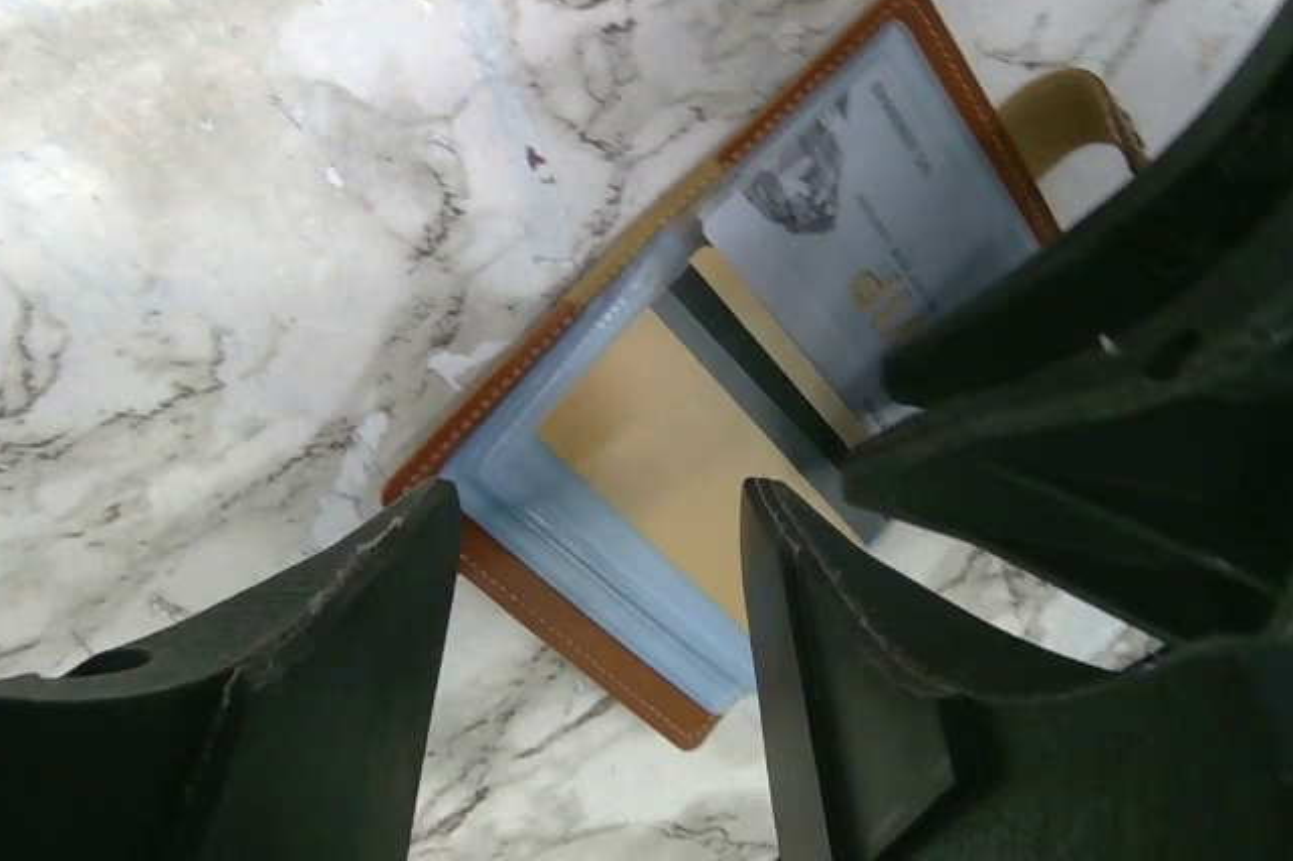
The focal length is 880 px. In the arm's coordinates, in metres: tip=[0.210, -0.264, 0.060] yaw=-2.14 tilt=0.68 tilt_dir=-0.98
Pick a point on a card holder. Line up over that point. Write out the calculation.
Card holder: at (664, 291)
Where the gripper would land: (553, 431)
Error right in the image ≈ 0.025 m
Error up in the image ≈ 0.028 m
Image right, in the arm's axes = (cos(yaw), sin(yaw)) = (cos(-2.14), sin(-2.14)) = (-0.539, -0.842)
Image up, in the arm's axes = (-sin(yaw), cos(yaw)) = (0.842, -0.539)
Move = error right · image right + error up · image up = 0.025 · (-0.539, -0.842) + 0.028 · (0.842, -0.539) = (0.010, -0.036) m
Target = tip + move = (0.210, -0.264) + (0.010, -0.036) = (0.220, -0.300) m
Distance to move = √(0.010² + (-0.036)²) = 0.037 m
Lined up before the move (within 0.02 m)? 0.037 ≥ 0.02, so no
